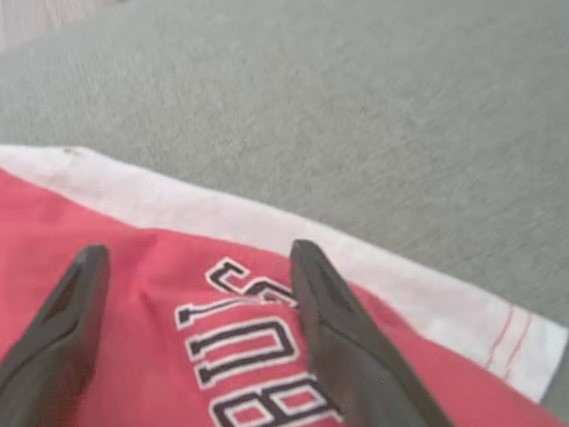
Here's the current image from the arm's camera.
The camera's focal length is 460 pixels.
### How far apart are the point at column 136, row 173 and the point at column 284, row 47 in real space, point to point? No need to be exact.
Approximately 11 centimeters.

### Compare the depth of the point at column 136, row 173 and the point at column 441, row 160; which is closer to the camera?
The point at column 136, row 173.

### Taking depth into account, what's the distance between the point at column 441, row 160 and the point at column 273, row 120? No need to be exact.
Approximately 7 centimeters.

